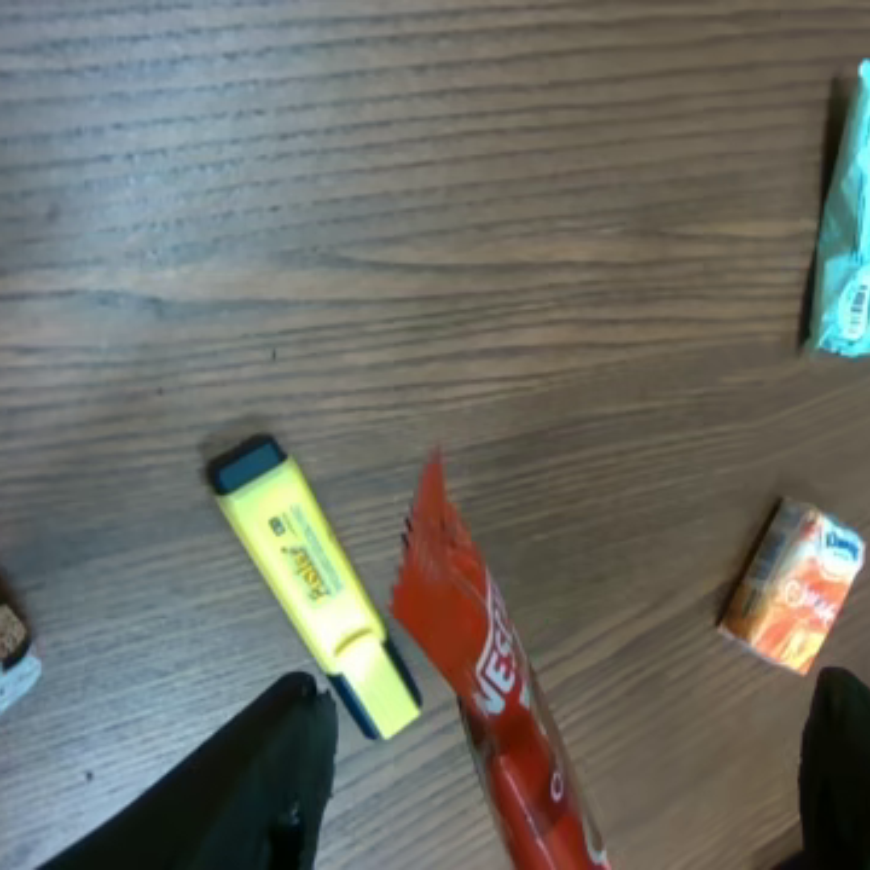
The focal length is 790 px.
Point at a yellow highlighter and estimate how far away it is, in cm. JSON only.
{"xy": [267, 499], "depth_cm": 23.8}
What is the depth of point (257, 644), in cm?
26.0
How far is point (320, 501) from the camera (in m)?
0.262
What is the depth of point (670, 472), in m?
0.351
